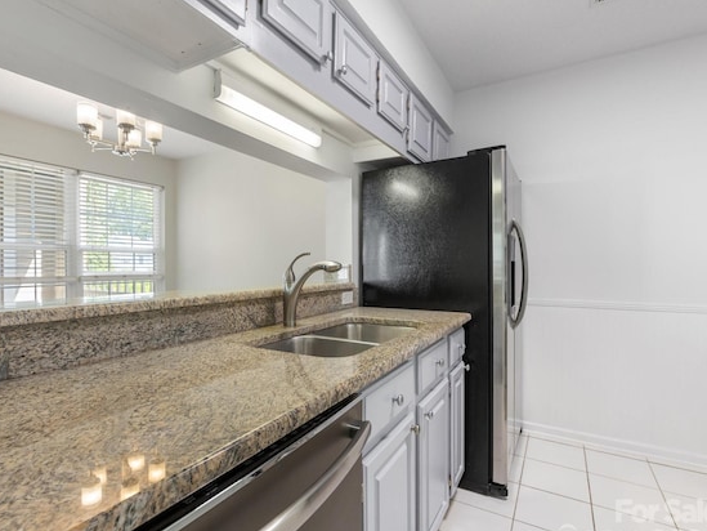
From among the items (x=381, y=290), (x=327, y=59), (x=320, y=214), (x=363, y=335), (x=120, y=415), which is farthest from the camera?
(x=320, y=214)

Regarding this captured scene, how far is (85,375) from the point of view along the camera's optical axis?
2.98 ft

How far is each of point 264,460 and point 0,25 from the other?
1.07 meters

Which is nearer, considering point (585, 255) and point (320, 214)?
point (585, 255)

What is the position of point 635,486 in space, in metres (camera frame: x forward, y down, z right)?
(2.11, 1.18, 1.50)

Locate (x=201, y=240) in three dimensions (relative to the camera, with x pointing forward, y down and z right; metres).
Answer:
(4.55, -0.31, -1.86)

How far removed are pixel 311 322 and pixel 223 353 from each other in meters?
0.66

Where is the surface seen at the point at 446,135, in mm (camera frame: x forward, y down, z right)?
(2870, -964, 681)

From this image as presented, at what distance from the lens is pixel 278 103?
5.12 feet

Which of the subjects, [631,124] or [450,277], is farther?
[631,124]

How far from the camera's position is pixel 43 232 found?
11.7 feet

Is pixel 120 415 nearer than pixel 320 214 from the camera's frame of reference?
Yes

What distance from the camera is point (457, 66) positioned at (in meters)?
2.58

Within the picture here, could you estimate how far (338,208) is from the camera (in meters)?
2.47

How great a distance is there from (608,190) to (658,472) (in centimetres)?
169

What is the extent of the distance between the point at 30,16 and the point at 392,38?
1418 millimetres

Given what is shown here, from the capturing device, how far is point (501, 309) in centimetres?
197

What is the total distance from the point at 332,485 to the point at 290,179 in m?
3.23

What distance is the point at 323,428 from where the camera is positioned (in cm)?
80

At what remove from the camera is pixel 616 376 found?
8.28ft

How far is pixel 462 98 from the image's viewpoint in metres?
2.98

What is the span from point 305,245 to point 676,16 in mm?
2883

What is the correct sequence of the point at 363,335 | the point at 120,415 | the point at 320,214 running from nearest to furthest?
the point at 120,415, the point at 363,335, the point at 320,214
